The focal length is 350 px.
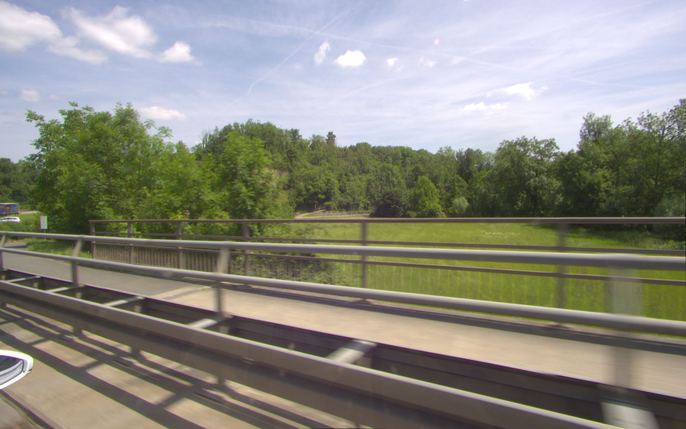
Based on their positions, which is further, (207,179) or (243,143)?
(207,179)

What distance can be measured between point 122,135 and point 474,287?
20151mm

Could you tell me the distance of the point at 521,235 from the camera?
53.4 metres

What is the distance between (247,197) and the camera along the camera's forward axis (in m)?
11.1

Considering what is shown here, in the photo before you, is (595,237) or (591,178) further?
(591,178)

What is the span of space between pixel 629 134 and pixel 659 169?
6.40 metres

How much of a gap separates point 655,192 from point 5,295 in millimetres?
73331

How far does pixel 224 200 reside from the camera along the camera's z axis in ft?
44.0

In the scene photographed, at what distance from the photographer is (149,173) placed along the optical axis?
1424cm

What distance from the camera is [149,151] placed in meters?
13.7

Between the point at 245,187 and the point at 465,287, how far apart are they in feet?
53.4

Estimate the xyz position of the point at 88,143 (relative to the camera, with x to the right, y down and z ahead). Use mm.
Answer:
(-10396, -3028, 14287)

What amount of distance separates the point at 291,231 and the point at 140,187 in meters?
7.65

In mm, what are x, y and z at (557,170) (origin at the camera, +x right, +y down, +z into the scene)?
(46805, -10647, 76622)

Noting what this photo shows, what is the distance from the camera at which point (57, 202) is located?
17.9 meters

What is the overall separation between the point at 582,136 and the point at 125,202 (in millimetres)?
85627

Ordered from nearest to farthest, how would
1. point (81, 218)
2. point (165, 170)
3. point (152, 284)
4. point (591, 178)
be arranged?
point (152, 284)
point (165, 170)
point (81, 218)
point (591, 178)

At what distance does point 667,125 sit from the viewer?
50.8 meters

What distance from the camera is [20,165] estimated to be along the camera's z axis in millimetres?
17780

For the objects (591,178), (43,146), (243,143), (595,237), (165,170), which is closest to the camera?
(243,143)

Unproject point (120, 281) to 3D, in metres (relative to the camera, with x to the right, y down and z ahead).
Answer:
(-4.61, 1.20, 7.24)

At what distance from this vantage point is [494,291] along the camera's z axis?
21641 mm

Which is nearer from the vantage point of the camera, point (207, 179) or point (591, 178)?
point (207, 179)
